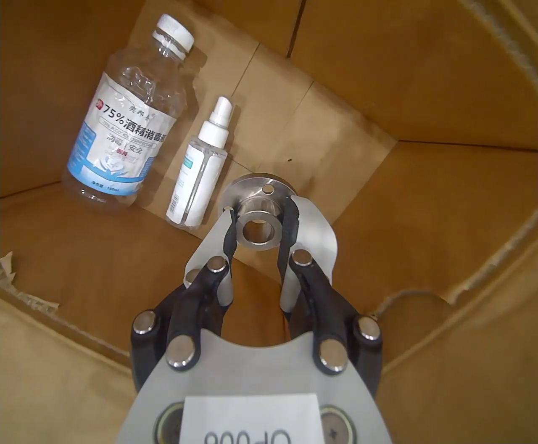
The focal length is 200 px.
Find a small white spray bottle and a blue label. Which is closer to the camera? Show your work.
Small white spray bottle: pixel (201, 167), depth ≈ 19.7 cm
Blue label: pixel (121, 138), depth ≈ 16.2 cm
Compare the depths: 16.2 < 19.7
Answer: blue label
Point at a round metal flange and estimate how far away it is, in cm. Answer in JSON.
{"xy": [252, 191], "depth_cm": 13.0}
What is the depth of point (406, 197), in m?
0.16
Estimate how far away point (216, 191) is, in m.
0.24
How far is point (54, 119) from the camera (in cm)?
15.9
